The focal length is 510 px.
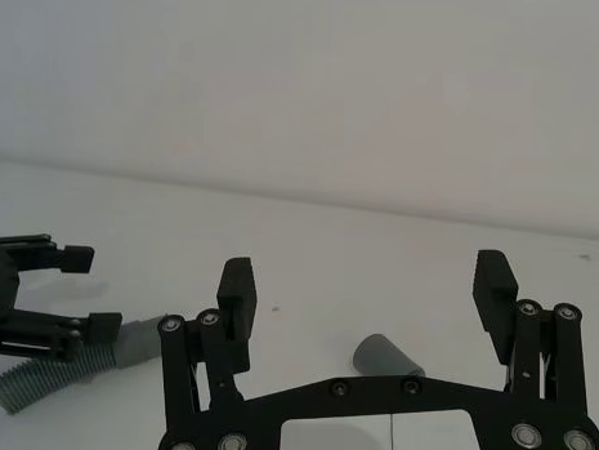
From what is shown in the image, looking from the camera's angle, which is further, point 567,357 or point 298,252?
point 298,252

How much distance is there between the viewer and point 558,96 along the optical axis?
36.7 centimetres

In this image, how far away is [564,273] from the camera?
0.382 metres

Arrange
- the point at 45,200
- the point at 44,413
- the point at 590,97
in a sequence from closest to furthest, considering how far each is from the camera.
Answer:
1. the point at 44,413
2. the point at 590,97
3. the point at 45,200

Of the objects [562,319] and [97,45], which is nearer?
[562,319]

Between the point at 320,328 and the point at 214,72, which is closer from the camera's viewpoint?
the point at 320,328

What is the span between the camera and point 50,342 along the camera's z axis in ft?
0.890

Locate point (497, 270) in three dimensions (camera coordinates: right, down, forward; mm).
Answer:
(63, 14, 155)

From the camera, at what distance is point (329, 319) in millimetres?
343

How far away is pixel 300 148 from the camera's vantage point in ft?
1.463

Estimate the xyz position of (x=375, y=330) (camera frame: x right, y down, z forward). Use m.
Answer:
(0.051, 0.070, 0.334)

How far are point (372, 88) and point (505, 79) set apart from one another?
102 millimetres

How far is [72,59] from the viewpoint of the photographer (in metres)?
0.460

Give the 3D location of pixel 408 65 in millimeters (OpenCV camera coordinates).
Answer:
(85, -123, 382)

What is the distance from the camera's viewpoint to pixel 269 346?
0.327 metres

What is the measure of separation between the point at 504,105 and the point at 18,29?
41.6 centimetres

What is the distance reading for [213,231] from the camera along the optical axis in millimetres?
426

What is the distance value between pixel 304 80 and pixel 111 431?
0.282 metres

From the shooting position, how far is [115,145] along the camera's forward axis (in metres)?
0.496

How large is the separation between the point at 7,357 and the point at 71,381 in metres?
0.049

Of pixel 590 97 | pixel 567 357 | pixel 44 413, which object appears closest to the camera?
pixel 567 357

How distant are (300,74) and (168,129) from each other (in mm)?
140

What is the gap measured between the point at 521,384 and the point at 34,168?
519 millimetres
